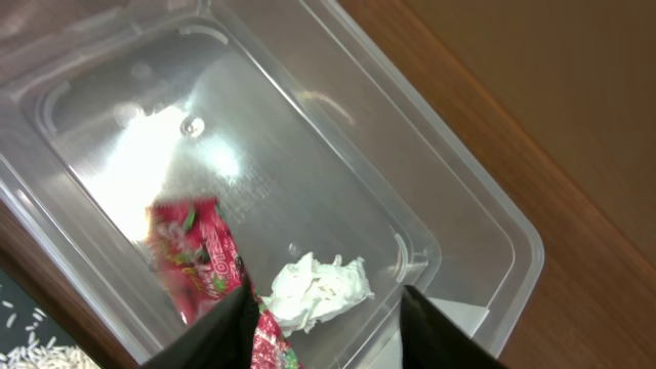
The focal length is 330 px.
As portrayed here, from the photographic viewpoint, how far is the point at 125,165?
0.774ft

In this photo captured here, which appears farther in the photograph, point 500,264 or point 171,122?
point 171,122

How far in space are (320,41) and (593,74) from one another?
0.810 ft

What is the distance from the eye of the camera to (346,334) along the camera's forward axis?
0.246m

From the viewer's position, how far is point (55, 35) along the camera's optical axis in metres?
0.249

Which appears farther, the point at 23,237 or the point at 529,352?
the point at 529,352

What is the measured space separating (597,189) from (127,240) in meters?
0.445

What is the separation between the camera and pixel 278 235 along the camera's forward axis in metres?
0.254

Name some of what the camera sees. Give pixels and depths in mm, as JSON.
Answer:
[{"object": "tub", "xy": [411, 173], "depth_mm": 242}, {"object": "crumpled white tissue", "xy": [318, 293], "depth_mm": 208}, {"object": "red snack wrapper", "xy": [195, 256], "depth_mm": 203}]

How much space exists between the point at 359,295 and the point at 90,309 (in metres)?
0.169

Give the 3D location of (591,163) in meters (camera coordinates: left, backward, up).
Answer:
(-0.271, -0.339, 0.023)

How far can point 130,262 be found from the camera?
21.9cm

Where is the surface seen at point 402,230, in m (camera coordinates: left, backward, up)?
(-0.062, -0.283, -0.038)

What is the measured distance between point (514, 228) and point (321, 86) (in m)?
0.166

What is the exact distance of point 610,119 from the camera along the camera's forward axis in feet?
0.992

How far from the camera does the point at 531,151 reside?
0.363 meters

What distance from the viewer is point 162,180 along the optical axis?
241mm
